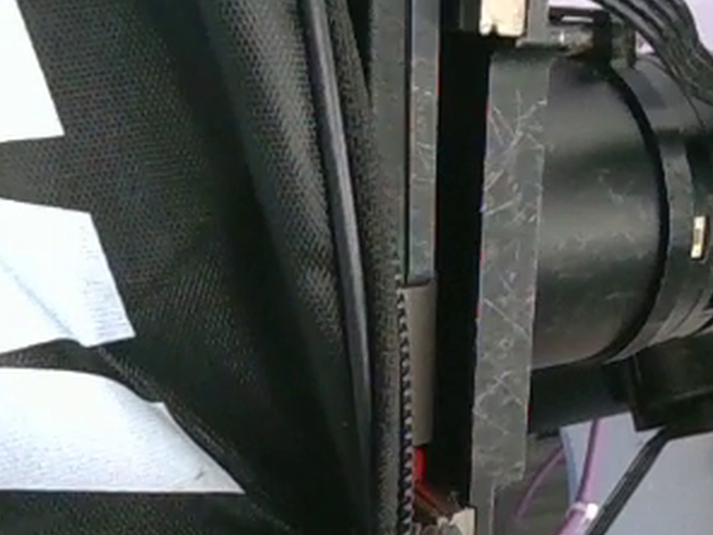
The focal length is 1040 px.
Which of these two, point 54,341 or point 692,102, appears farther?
point 692,102

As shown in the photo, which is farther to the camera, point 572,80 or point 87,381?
point 572,80

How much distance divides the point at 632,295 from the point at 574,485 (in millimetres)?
366

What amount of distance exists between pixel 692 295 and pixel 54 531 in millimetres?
118

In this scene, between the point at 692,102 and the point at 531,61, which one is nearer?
the point at 531,61

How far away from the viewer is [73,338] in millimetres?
125

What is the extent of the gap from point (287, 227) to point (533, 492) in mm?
383

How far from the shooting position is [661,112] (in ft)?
0.57

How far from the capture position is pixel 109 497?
12.1cm

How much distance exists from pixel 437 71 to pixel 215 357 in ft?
0.15

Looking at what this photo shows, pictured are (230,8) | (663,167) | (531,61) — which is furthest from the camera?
(663,167)

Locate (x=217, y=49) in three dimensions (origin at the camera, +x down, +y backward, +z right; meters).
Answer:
(-0.023, -0.116, -0.014)

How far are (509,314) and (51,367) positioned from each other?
64 mm

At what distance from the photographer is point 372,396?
0.12m

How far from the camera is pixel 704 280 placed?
0.18 metres

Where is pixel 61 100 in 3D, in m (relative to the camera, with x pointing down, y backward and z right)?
(-0.018, -0.117, -0.031)

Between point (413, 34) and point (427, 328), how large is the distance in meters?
0.04

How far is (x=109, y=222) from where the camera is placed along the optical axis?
12.3cm

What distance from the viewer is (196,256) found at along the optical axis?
124 mm

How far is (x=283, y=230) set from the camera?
0.12 m

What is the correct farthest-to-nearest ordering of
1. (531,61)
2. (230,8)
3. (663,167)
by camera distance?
(663,167), (531,61), (230,8)

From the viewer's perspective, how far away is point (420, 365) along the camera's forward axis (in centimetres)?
15.5

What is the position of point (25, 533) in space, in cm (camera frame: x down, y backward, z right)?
(3.0, -11.8, -3.7)
